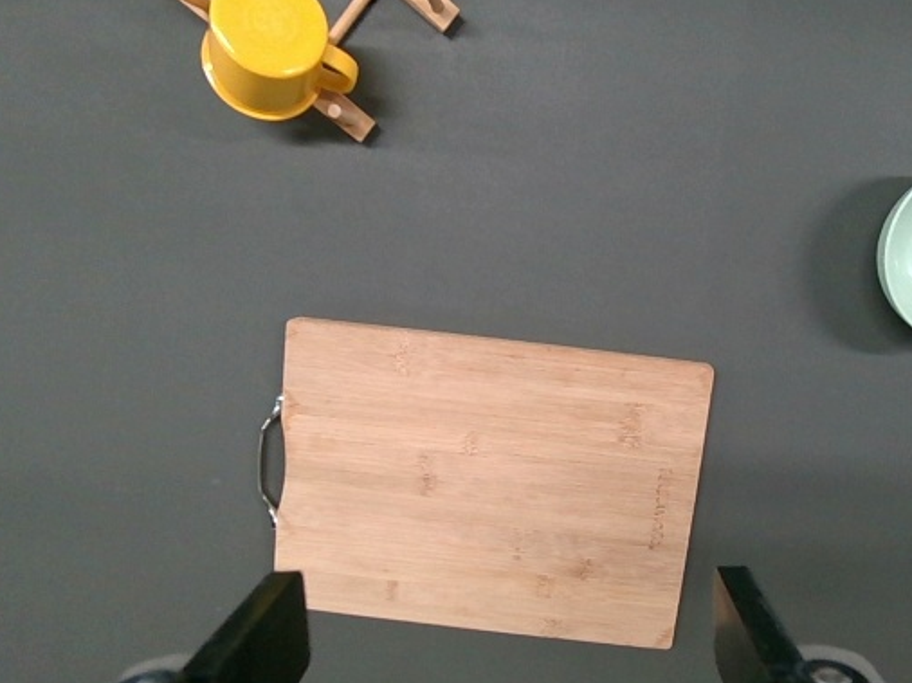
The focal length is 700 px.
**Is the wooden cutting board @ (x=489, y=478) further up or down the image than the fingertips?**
up

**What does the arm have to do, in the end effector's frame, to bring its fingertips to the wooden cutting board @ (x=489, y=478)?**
4.4 centimeters to the left, 7.3 centimeters down, 38.2 centimeters forward

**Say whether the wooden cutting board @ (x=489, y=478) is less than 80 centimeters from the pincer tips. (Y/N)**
Y

